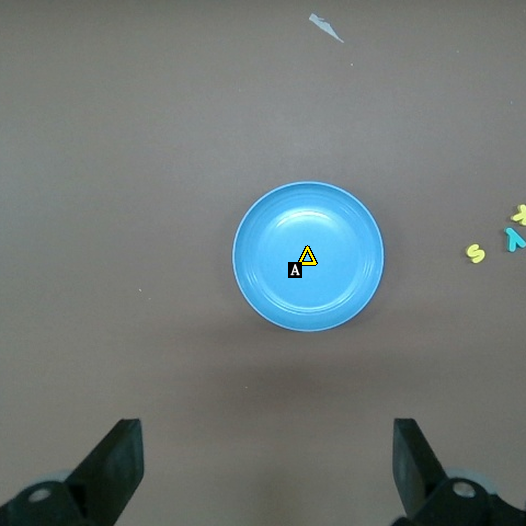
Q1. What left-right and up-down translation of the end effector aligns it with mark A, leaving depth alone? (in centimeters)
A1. In the wrist camera view, aligning the jaws with mark A takes a move of 2.5cm right and 4.2cm up.

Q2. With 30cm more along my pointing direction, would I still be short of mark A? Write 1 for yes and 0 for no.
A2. 1

